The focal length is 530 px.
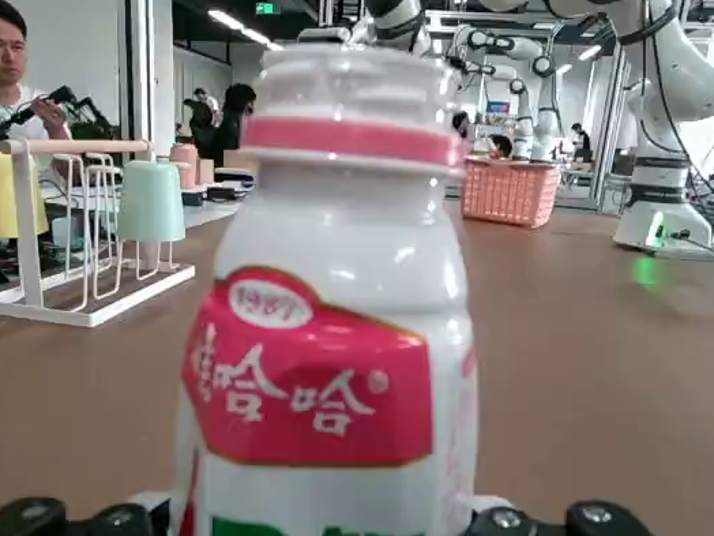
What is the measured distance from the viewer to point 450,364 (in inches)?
3.33

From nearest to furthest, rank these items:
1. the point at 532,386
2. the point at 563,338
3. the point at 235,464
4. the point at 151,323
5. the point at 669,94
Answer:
the point at 235,464 < the point at 532,386 < the point at 151,323 < the point at 563,338 < the point at 669,94

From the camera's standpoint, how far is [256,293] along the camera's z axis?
3.17 inches

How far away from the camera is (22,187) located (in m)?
0.513

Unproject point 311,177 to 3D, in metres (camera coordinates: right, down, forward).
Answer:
(-0.007, -0.014, 0.083)

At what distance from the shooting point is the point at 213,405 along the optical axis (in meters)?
0.080

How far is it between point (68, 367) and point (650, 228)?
1179 mm

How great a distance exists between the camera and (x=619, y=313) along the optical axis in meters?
0.709

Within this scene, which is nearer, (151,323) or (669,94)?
(151,323)

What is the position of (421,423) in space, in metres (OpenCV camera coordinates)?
(0.010, 0.024, 0.081)

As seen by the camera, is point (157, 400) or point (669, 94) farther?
point (669, 94)

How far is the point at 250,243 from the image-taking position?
8.4 cm

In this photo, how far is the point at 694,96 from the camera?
3.508 feet

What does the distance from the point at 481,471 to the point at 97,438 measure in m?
0.255

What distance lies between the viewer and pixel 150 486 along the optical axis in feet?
0.995

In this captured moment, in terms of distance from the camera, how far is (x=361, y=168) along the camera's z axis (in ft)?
0.264

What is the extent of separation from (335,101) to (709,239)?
53.80 inches

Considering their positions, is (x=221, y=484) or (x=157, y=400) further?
(x=157, y=400)

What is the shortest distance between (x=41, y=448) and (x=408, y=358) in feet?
1.126

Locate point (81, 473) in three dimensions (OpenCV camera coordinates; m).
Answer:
(-0.165, 0.123, 0.309)

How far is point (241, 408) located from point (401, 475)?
2.6 centimetres

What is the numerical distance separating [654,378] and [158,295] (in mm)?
554

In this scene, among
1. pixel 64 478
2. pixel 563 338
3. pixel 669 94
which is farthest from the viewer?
pixel 669 94
